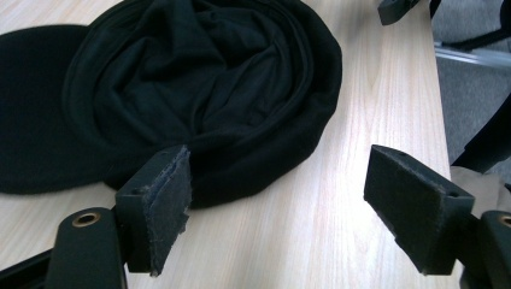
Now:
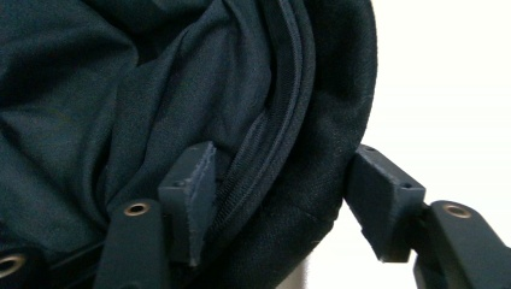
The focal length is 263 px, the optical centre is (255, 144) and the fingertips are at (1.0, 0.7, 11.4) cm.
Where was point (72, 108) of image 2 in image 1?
[186, 87]
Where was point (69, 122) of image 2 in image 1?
[183, 93]
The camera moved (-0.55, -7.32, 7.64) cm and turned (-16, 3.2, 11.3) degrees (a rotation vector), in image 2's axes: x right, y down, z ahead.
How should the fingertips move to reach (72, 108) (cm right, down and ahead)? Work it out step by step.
Same point in image 1: (186, 87)
Lens distortion: small
Corrected for the turn = (186, 87) rotated by (16, -3.2, -11.3) degrees = (143, 20)
Shift in y = 20 - 108 = -88 px
Pixels from centre = 20 - 144 = -124 px
Depth = (focal length · move down - pixels from centre · move ahead) / shift = (263 · (-7.32) - (-124) · 7.64) / (-88) = (-1925.16 - (-947.36)) / (-88) = -977.8 / (-88) = 11.1 cm
Right of the camera = (x - centre x) · depth / focal length = (72 - 255) · 11.1 / 263 = -7.7 cm
Down from the camera = (y - centre y) · depth / focal length = (108 - 144) · 11.1 / 263 = -1.5 cm
From the fingertips = (right, down, depth) - fingertips = (-7.7, -1.5, 11.1) - (1.0, 0.7, 11.4) = (-8.7, -2.2, -0.3) cm
Between the fingers? no
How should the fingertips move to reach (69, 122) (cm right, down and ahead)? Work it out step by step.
Same point in image 1: (183, 93)
Lens distortion: small
Corrected for the turn = (183, 93) rotated by (16, -3.2, -11.3) degrees = (142, 28)
Shift in y = 28 - 122 = -94 px
Pixels from centre = 28 - 144 = -116 px
Depth = (focal length · move down - pixels from centre · move ahead) / shift = (263 · (-7.32) - (-116) · 7.64) / (-94) = (-1925.16 - (-886.24)) / (-94) = -1038.92 / (-94) = 11.1 cm
Right of the camera ≈ -8.0 cm
Down from the camera ≈ -1.0 cm
From the fingertips = (right, down, depth) - fingertips = (-8.0, -1.0, 11.1) - (1.0, 0.7, 11.4) = (-9.0, -1.7, -0.3) cm
Between the fingers? no
